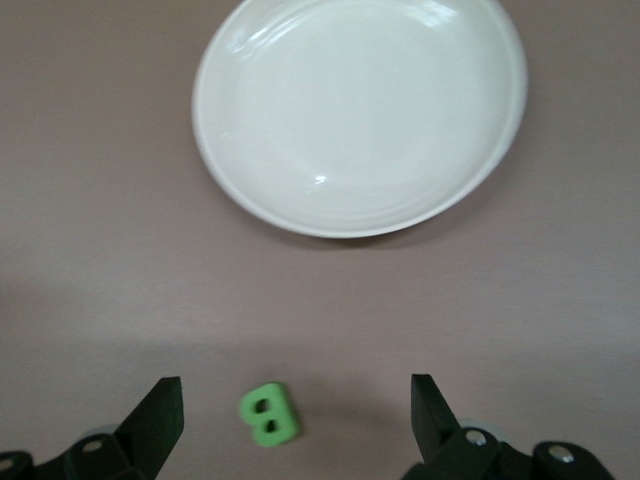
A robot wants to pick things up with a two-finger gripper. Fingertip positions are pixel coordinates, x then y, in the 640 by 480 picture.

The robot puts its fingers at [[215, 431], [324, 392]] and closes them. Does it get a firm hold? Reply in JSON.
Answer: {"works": true}

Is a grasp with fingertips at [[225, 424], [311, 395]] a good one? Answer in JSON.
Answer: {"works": true}

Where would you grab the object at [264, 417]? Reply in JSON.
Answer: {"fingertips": [[232, 432], [307, 396]]}

